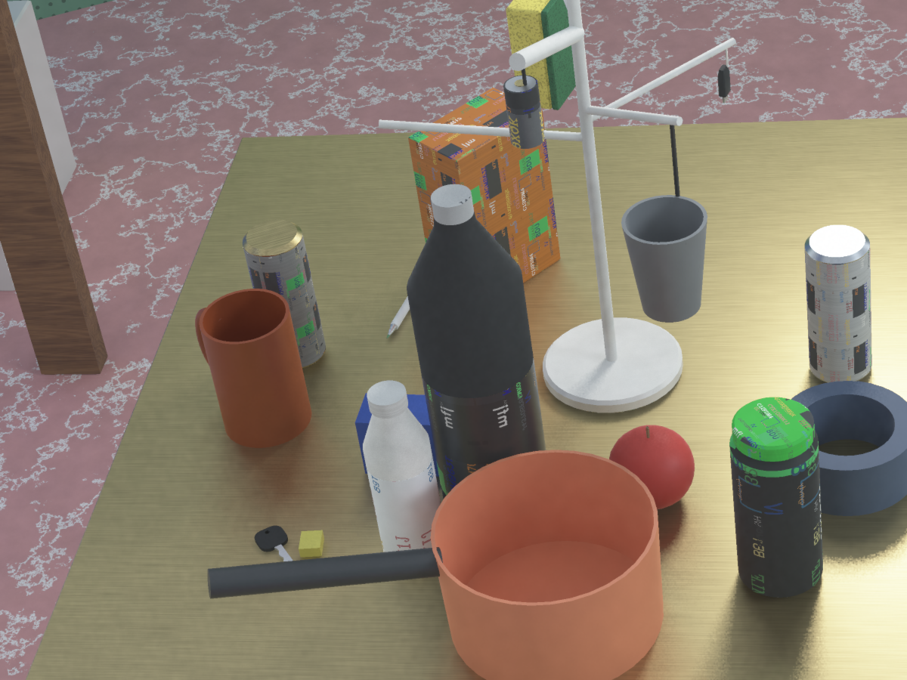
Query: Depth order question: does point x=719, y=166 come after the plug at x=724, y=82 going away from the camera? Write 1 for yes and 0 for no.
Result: 1
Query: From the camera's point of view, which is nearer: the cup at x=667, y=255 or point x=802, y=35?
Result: The cup at x=667, y=255
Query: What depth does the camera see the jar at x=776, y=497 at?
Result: 1.62 m
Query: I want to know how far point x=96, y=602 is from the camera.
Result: 1.79 m
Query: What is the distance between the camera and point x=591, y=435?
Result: 1.87 m
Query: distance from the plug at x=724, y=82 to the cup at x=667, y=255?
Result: 0.20 m
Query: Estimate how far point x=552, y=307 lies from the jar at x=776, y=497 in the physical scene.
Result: 0.45 m
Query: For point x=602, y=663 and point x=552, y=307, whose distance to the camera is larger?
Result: Point x=552, y=307
